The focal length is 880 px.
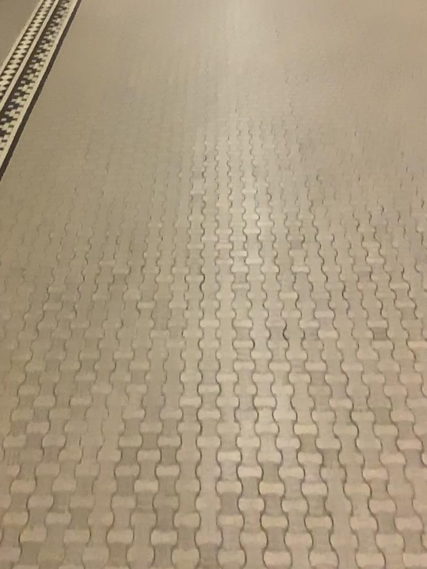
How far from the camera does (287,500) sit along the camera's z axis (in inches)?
66.8

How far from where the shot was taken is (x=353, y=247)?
2.44 m

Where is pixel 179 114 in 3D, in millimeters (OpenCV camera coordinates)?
(-124, -627, 3211)

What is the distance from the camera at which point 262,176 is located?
2.79 meters

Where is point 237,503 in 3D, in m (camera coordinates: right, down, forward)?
(0.04, 0.41, 1.69)

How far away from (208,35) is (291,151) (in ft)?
4.11

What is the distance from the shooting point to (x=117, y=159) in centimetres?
290

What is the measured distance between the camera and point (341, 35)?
3901 millimetres

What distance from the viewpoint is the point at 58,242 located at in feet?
8.11

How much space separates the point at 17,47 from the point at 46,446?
100 inches

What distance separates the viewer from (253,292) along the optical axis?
2.26m

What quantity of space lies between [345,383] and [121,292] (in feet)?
2.07

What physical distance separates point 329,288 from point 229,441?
61 cm

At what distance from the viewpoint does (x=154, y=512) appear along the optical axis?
1.67 meters

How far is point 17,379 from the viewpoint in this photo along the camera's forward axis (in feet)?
6.52

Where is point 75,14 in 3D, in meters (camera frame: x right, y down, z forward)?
(-0.68, -1.33, 4.24)
